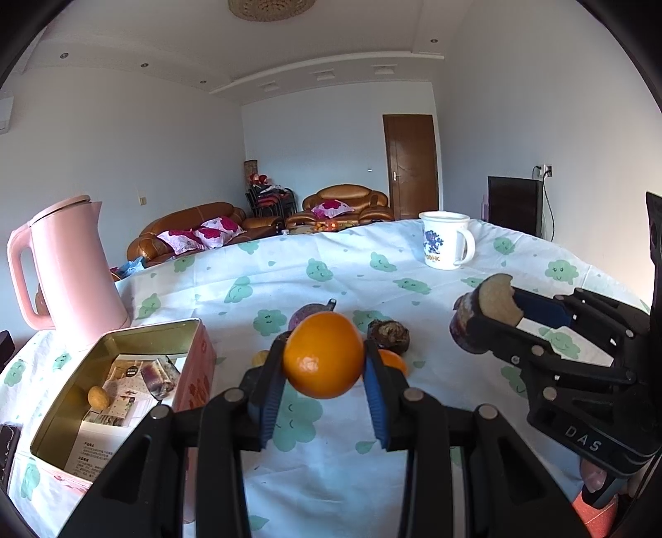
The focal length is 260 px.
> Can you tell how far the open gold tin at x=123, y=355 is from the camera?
Roughly 0.236 metres from the viewpoint.
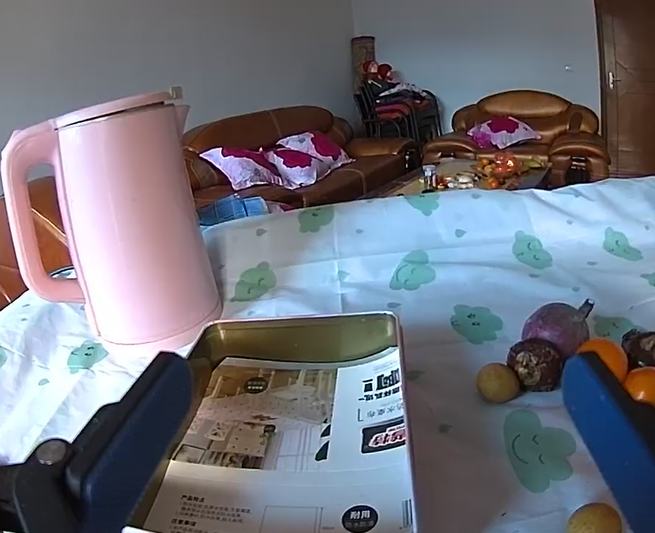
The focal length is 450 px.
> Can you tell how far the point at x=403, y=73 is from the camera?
Roughly 4.370 metres from the viewpoint.
